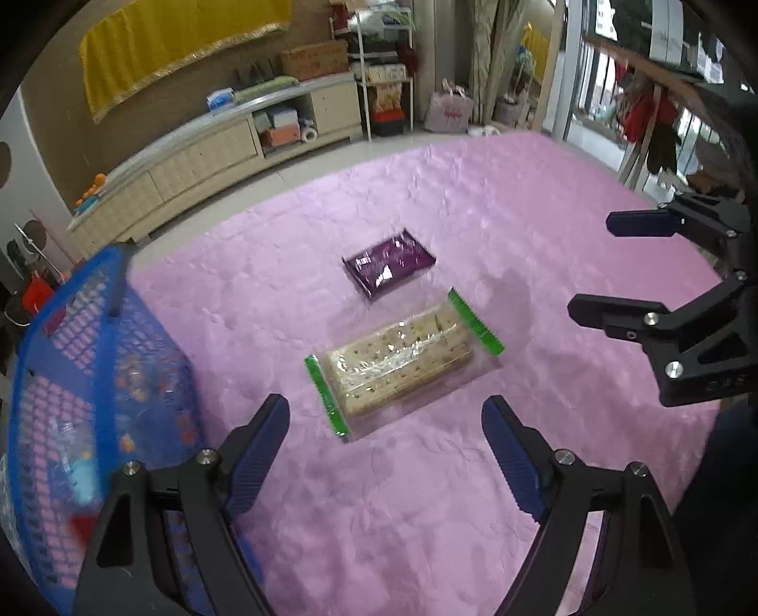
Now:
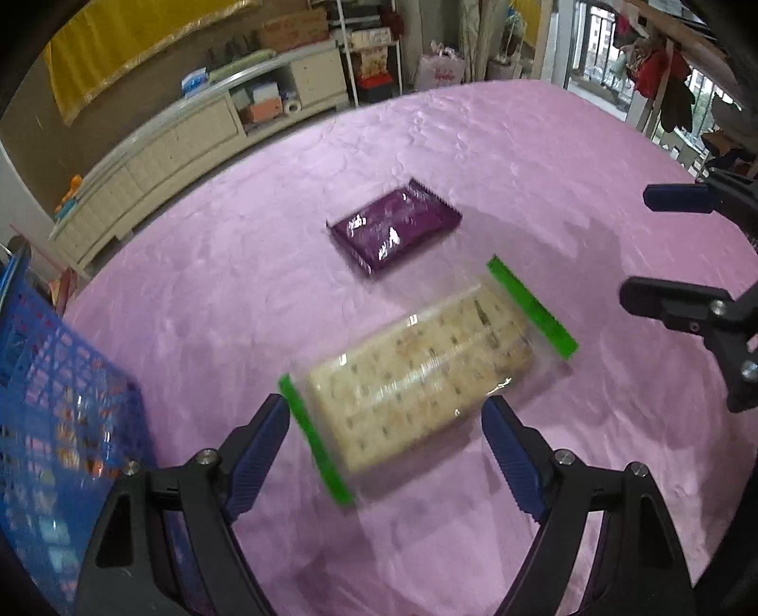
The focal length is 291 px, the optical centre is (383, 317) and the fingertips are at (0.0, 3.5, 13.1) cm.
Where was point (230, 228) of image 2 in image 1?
[269, 253]
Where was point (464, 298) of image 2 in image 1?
[428, 314]
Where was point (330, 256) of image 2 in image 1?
[343, 281]
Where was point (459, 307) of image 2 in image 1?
[423, 318]
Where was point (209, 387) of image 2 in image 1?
[252, 362]
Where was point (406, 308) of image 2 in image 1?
[391, 318]
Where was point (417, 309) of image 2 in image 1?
[399, 319]
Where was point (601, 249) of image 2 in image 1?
[541, 287]
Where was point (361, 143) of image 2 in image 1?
[370, 194]
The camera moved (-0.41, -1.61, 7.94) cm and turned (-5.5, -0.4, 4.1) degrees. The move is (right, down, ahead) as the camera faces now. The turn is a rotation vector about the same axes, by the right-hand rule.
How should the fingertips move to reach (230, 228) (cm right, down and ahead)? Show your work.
Same point in image 1: (269, 253)
Lens distortion: too large to triangulate
Estimated depth ≈ 19.6 cm
Right of the camera ≈ -11.9 cm
Down from the camera ≈ -6.9 cm
Offset = (right, down, depth) − fingertips = (-11.9, -6.9, 19.6) − (0.0, 3.5, 13.1) = (-11.9, -10.4, 6.5) cm
Would closing now pinch that exact spot? no
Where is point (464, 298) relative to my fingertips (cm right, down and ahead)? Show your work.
Same point in image 1: (428, 314)
Lens distortion: small
Without the rotation = (428, 314) rotated by (5.5, 0.4, -4.1) degrees = (429, 283)
Disparity in x = 429 − 464 = -35 px
Pixels from centre = 429 − 383 = 46 px
Depth = (focal length × move right − pixels from centre × move ahead) / disparity = (291 × (-0.41) − 46 × 7.94) / (-35) = (-119.31 − 365.24) / (-35) = -484.55 / (-35) = 13.8 cm
Right of the camera ≈ 4.0 cm
Down from the camera ≈ -0.9 cm
Offset = (right, down, depth) − fingertips = (4.0, -0.9, 13.8) − (0.0, 3.5, 13.1) = (4.0, -4.4, 0.7) cm
Would closing now pinch that exact spot? no
